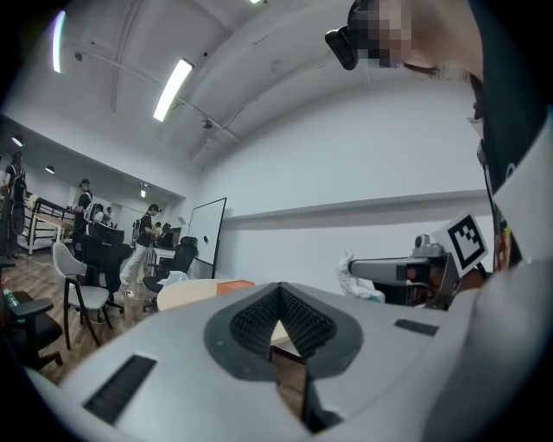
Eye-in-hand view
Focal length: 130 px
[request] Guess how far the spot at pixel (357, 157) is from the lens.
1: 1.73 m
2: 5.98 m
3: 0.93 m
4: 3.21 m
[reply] 3
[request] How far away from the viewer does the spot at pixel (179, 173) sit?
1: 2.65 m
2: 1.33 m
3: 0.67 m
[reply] 1
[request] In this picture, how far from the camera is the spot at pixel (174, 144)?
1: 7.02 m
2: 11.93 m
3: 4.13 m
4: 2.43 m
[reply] 4
